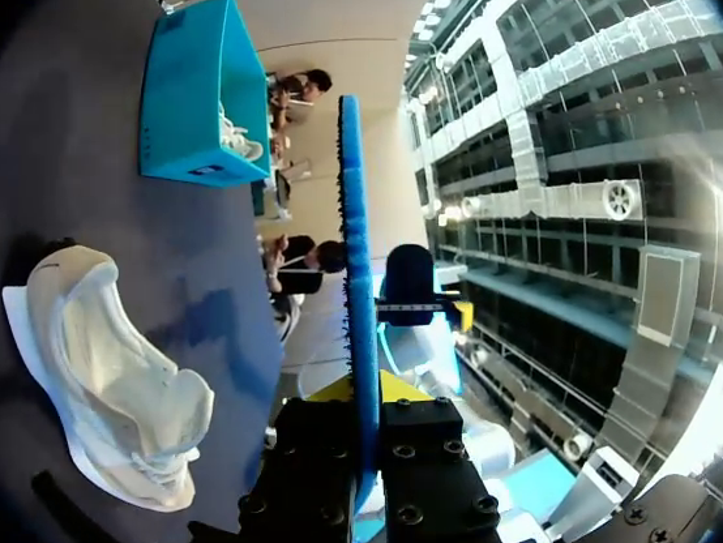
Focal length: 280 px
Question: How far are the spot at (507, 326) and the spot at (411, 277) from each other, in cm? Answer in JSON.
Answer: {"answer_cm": 648}

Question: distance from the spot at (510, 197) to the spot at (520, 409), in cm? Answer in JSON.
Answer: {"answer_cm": 467}

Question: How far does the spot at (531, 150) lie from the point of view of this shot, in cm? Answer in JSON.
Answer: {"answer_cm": 363}

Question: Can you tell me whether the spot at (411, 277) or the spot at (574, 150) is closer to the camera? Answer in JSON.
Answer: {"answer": "spot at (411, 277)"}

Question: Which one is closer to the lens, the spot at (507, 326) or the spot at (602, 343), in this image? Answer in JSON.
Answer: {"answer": "spot at (602, 343)"}

